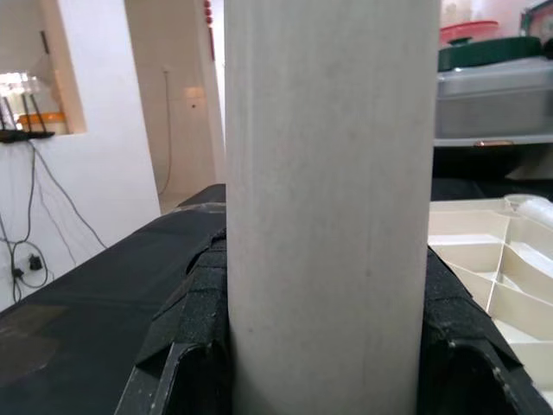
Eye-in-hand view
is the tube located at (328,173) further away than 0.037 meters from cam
yes
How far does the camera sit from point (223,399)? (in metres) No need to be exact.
0.06 meters from the camera.
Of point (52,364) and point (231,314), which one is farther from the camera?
point (52,364)
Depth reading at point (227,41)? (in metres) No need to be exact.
I'd say 0.06 meters.
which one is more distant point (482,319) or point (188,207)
Point (188,207), by depth.
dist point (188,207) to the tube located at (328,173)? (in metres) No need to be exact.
Roughly 0.70 meters.
